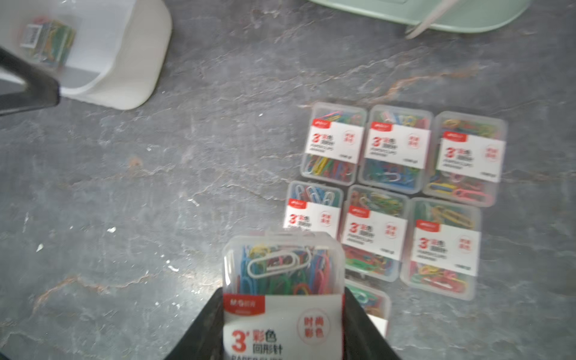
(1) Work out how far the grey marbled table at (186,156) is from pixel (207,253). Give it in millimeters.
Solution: 110 millimetres
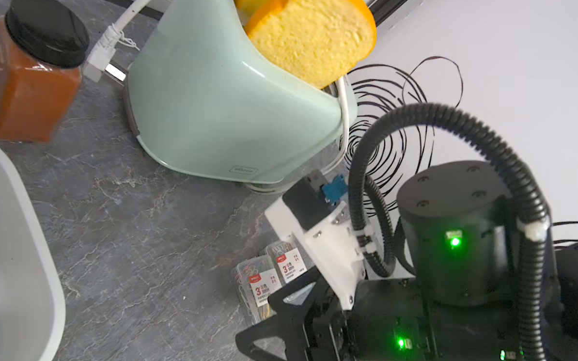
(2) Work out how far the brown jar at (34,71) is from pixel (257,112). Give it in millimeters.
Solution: 165 millimetres
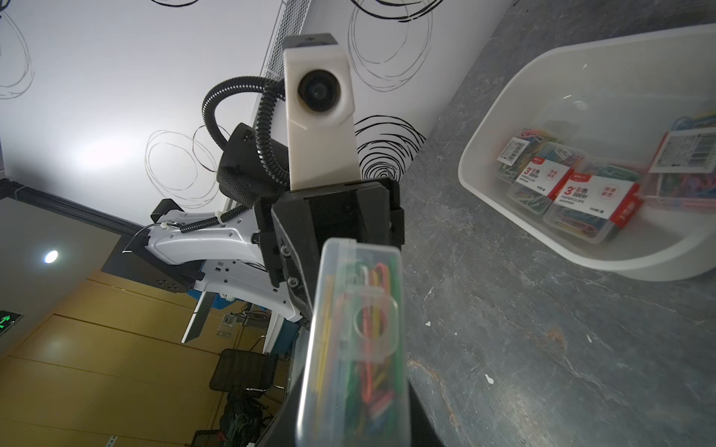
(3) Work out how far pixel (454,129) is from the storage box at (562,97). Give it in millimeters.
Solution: 223 millimetres
